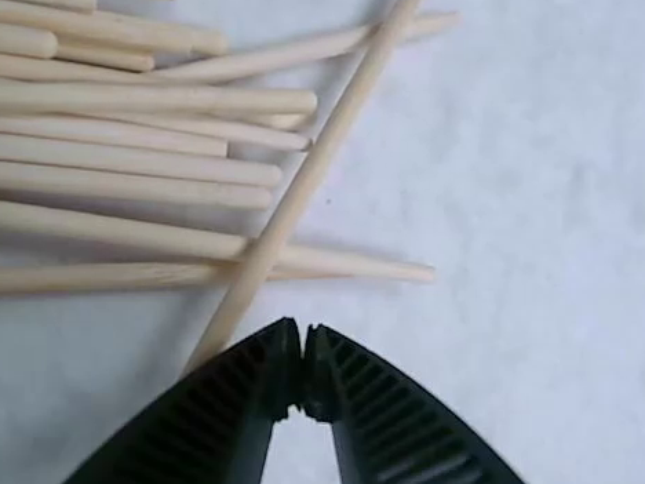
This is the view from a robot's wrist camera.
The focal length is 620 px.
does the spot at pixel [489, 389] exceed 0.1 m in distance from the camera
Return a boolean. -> True
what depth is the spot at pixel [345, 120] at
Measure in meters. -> 0.15 m.
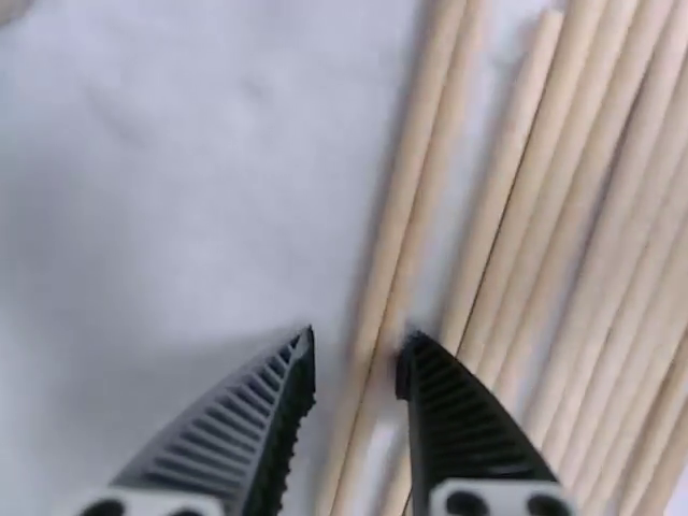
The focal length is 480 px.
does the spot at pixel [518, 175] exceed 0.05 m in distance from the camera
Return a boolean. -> True
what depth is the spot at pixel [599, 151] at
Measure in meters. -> 0.11 m.
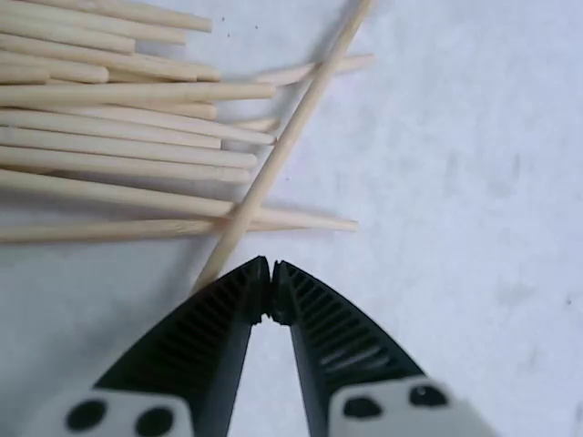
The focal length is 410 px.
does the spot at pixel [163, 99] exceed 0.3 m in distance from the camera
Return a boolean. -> False
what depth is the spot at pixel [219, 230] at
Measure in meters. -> 0.15 m.
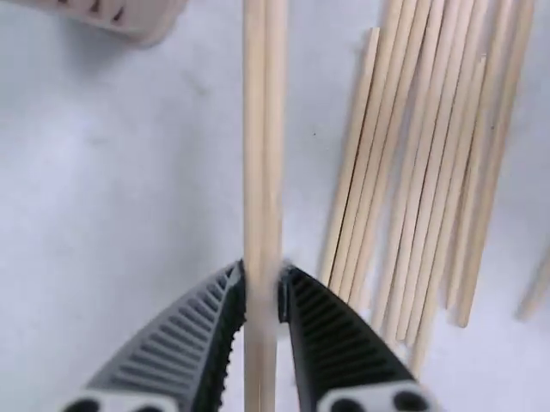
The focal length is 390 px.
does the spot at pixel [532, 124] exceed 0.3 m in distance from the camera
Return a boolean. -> False
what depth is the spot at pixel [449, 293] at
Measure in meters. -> 0.21 m.
